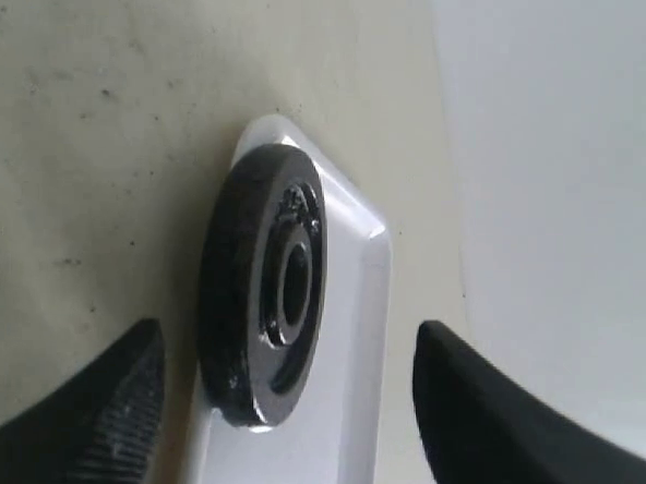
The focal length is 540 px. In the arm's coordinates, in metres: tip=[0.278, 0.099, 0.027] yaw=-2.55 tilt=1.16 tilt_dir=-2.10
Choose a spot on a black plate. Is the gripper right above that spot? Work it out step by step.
Black plate: at (241, 300)
Where the gripper would land: (131, 335)
Error right in the image ~ 0.010 m
Error up in the image ~ 0.010 m
Image right, in the arm's axes = (cos(yaw), sin(yaw)) = (cos(-2.55), sin(-2.55)) = (-0.830, -0.558)
Image up, in the arm's axes = (-sin(yaw), cos(yaw)) = (0.558, -0.830)
Move = error right * image right + error up * image up = 0.010 * (-0.830, -0.558) + 0.010 * (0.558, -0.830) = (-0.003, -0.014) m
New position = tip + move = (0.278, 0.099) + (-0.003, -0.014) = (0.275, 0.085) m
Length of the move = sqrt((-0.003)**2 + (-0.014)**2) = 0.014 m
Lined up (within 0.02 m)? 0.014 < 0.02, so yes
